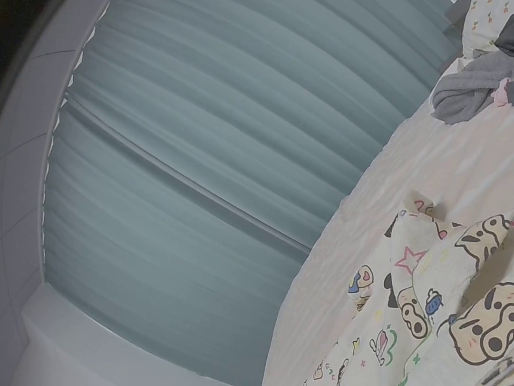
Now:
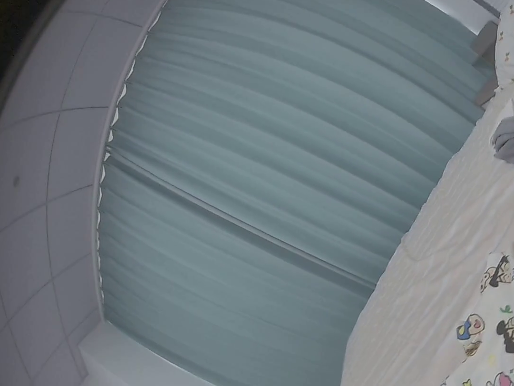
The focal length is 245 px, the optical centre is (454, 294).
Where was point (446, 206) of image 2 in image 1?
[384, 167]
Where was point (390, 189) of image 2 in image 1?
[337, 149]
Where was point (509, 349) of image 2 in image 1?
[390, 303]
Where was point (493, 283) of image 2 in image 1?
[387, 233]
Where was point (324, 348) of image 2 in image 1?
[258, 314]
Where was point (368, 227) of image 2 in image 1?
[310, 187]
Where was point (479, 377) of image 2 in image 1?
[365, 335]
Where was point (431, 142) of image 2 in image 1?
[387, 105]
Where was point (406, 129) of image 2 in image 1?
[362, 89]
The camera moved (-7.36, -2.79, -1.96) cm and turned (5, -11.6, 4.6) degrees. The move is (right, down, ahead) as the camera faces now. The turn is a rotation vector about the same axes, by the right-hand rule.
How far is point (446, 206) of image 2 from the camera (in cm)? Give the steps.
In image 1: (384, 167)
Lens distortion: too large to triangulate
Depth ≈ 80.2 cm
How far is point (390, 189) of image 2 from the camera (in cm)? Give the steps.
In image 1: (337, 149)
Lens distortion: too large to triangulate
Depth ≈ 134.3 cm
